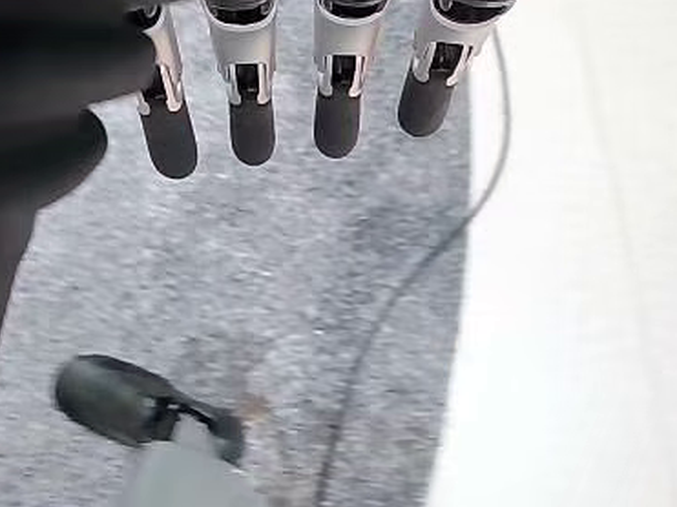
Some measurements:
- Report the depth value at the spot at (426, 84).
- approx. 17.3 centimetres
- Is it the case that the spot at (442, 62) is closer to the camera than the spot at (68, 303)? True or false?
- true
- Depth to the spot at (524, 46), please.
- approx. 80.9 centimetres
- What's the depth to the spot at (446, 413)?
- approx. 65.2 centimetres
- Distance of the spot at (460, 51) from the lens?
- approx. 15.6 centimetres
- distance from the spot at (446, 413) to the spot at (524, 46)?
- approx. 49.8 centimetres
